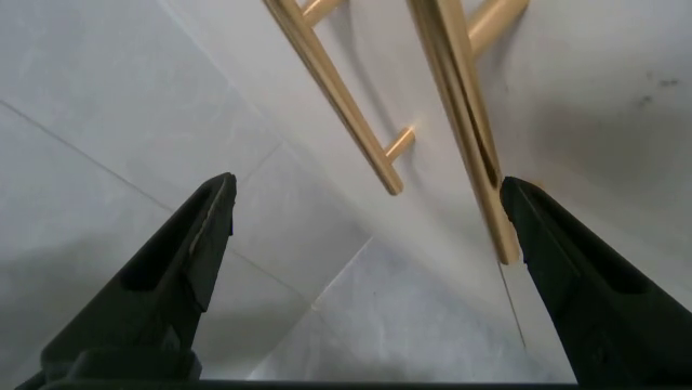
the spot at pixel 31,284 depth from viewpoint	19 in
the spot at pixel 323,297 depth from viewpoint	33 in
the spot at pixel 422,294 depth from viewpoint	30 in
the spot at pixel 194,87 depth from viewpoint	19 in
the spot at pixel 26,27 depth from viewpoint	15 in
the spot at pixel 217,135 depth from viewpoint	21 in
